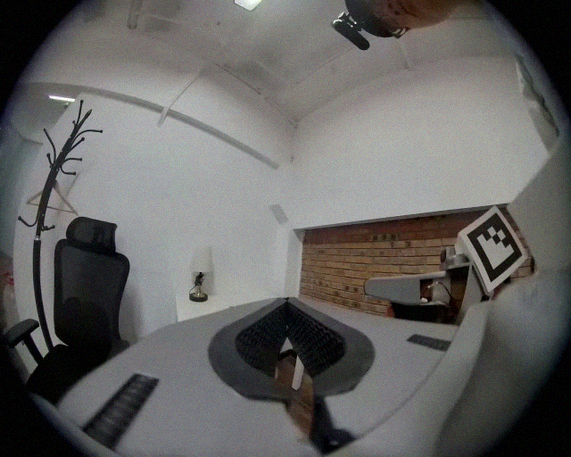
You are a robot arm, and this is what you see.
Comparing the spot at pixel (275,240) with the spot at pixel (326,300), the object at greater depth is the spot at pixel (275,240).
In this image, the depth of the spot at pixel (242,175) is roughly 1.28 m.
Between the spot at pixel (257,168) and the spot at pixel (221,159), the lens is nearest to the spot at pixel (221,159).
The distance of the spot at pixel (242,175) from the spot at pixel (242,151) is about 0.30 m.
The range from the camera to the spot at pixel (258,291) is 1.25 m.
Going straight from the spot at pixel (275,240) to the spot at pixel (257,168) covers 0.84 m.
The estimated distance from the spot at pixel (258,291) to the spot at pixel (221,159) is 1.34 m.
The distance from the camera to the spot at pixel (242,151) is 1.30 m.
